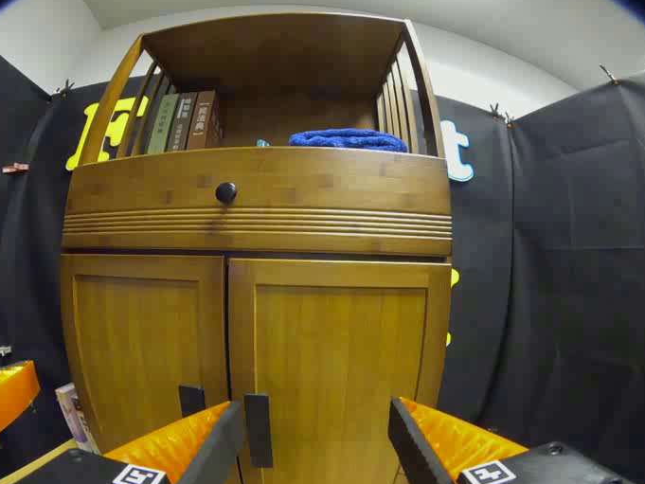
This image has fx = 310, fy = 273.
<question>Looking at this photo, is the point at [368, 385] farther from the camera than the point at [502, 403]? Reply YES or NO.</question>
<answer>NO</answer>
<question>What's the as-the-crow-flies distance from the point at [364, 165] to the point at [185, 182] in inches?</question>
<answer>9.1</answer>
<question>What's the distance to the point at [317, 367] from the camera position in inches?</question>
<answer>13.1</answer>
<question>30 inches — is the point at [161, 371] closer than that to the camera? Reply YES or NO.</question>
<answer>YES</answer>
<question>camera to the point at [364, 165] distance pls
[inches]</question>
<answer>14.9</answer>
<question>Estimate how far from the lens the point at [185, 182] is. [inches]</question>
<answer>14.2</answer>
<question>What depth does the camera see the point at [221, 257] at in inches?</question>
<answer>13.5</answer>
